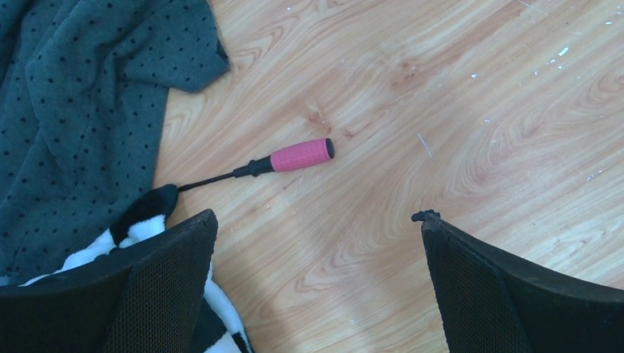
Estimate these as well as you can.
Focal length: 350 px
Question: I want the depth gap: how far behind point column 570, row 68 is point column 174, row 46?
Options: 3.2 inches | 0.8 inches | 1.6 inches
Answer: 3.2 inches

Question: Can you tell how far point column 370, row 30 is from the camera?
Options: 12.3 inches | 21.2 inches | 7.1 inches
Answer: 12.3 inches

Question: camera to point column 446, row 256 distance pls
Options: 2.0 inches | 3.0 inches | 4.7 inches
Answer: 4.7 inches

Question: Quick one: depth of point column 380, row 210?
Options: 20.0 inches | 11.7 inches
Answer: 11.7 inches

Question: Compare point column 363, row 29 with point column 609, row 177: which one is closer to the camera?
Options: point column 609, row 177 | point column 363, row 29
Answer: point column 609, row 177

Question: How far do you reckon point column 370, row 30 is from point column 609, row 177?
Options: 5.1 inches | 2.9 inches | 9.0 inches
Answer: 9.0 inches

